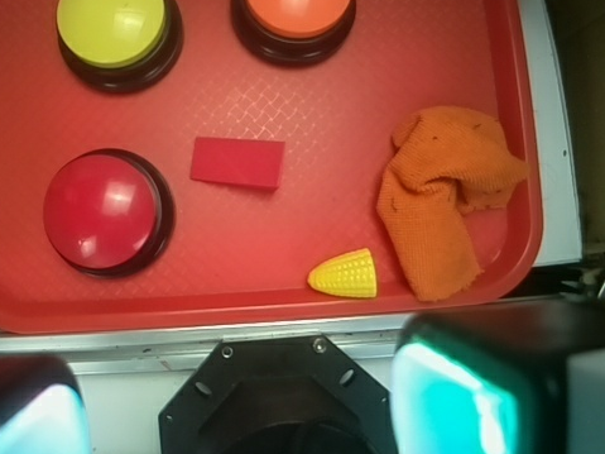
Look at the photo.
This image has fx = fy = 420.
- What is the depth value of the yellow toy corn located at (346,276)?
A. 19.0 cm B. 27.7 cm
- B.
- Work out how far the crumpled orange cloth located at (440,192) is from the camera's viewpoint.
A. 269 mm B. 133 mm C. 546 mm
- A.
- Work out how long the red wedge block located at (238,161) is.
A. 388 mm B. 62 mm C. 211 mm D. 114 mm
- B.
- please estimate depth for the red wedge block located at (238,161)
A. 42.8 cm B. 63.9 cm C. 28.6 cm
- C.
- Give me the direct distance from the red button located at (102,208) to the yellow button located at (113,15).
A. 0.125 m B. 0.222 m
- A.
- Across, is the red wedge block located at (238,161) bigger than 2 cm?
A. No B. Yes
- B.
